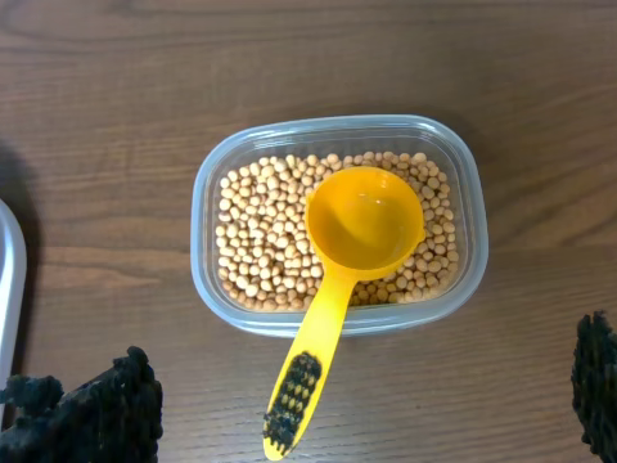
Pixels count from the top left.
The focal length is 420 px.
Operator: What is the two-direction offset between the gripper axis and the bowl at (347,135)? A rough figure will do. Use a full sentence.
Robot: Along its own axes, the gripper should go toward the bowl by 3 mm left and 19 mm up.
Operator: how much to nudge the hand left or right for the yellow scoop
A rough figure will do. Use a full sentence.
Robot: The left-right offset of the yellow scoop with respect to the end effector is 7 mm right.
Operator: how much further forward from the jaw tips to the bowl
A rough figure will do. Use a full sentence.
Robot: The along-axis distance from the fingertips to the bowl works out to 174 mm.
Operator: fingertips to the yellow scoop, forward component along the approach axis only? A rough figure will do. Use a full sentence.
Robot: For the fingertips to be even with the yellow scoop, the arm must advance 154 mm.
